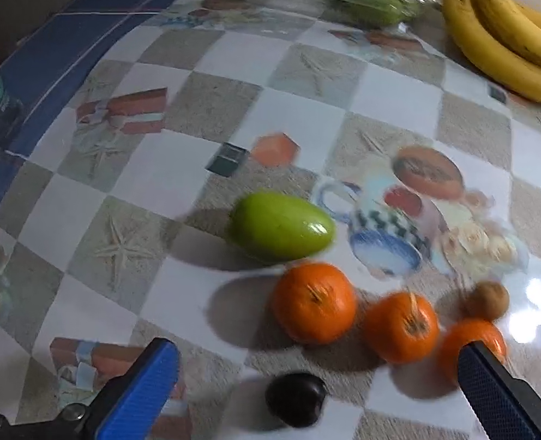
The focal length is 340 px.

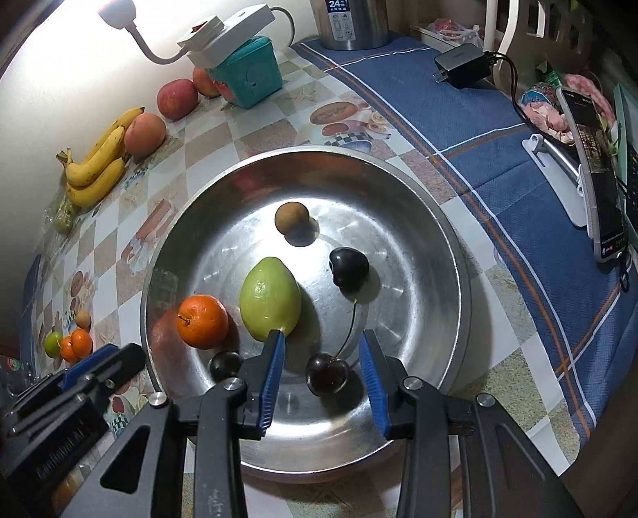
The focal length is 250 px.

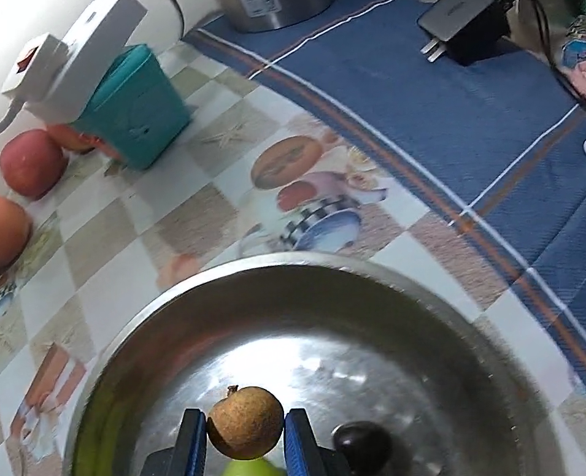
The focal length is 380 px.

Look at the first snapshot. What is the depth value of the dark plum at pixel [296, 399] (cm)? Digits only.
13.5

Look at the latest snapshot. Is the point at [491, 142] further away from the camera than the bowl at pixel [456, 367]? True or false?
true

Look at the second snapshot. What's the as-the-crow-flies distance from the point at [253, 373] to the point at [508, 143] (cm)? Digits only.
30.0

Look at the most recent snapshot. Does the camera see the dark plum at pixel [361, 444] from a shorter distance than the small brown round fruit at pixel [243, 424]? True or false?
false

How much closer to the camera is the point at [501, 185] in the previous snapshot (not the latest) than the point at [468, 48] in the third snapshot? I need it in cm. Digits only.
8.0

